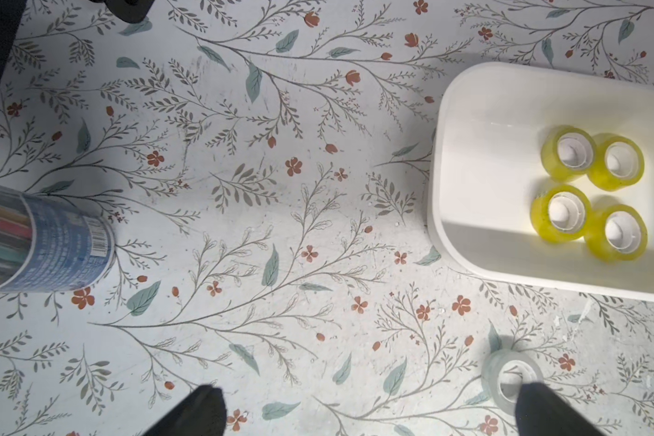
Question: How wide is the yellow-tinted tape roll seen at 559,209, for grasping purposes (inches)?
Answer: 2.1in.

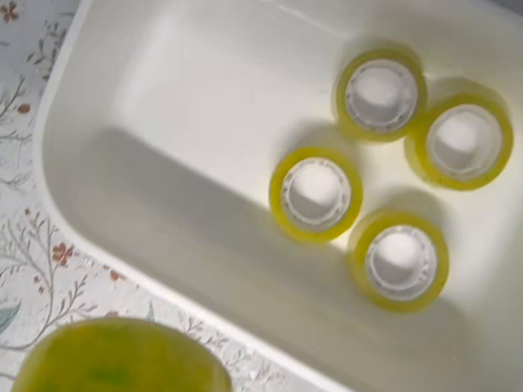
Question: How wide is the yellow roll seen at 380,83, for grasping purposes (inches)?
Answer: 1.8in.

